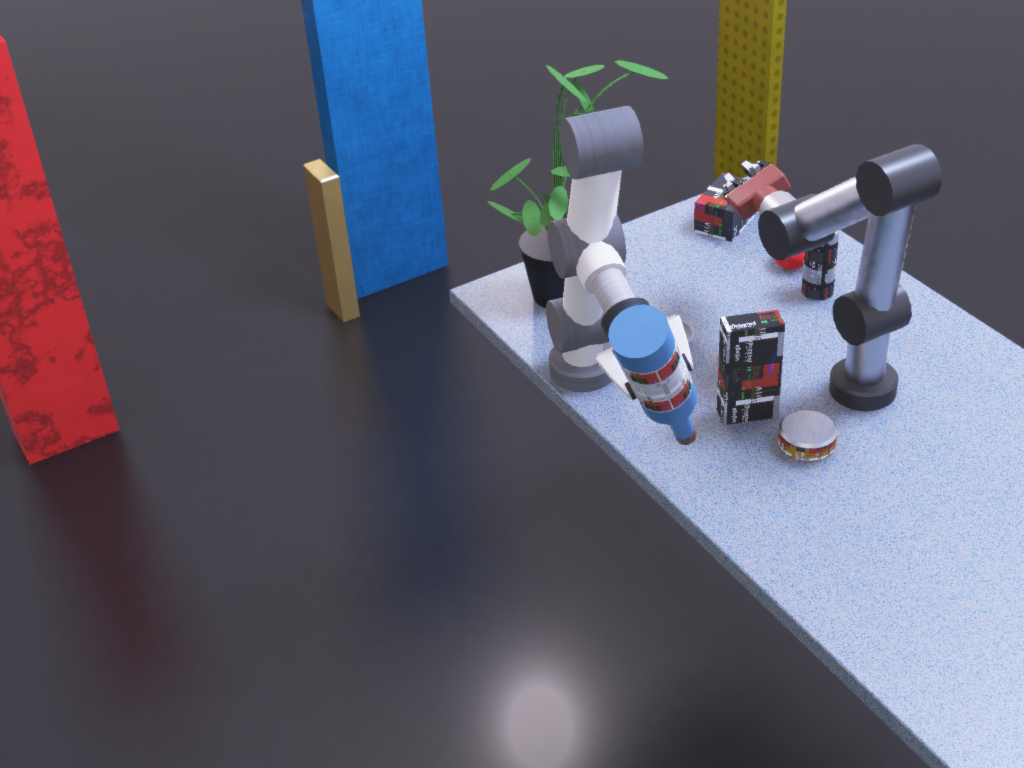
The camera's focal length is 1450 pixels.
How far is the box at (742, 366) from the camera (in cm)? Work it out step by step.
Physical size ~ 9.4 cm
Edge pixels: (718, 366), (781, 368)
Size in pixels = sqrt((781 - 718)**2 + (368 - 366)**2) = 63 px
Distance = focal length * physical size / size in pixels = 1450 * 9.4 / 63 = 216.3 cm
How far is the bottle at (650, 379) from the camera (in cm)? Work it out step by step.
Physical size ~ 7.2 cm
Edge pixels: (633, 388), (684, 363)
Size in pixels = sqrt((684 - 633)**2 + (388 - 363)**2) = 57 px
Distance = focal length * physical size / size in pixels = 1450 * 7.2 / 57 = 183.2 cm
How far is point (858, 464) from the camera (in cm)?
210.5
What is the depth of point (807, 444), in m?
2.09
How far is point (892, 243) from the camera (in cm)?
201.7
